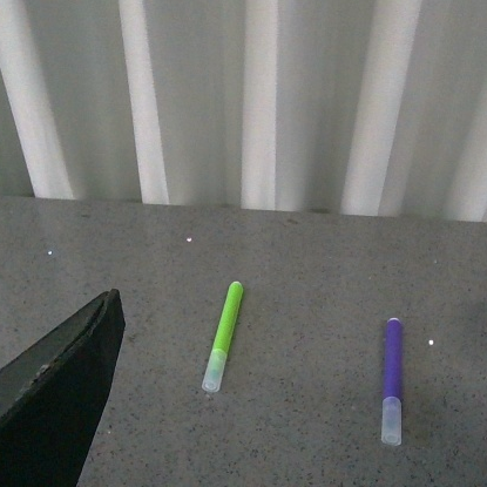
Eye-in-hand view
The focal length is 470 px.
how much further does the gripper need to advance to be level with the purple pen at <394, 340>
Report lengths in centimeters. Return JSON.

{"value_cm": 25.7}

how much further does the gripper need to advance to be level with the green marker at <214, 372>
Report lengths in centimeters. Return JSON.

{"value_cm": 21.6}

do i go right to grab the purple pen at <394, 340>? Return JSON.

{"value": true}

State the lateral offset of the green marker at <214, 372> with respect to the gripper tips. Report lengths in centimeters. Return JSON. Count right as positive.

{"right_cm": -5.4}

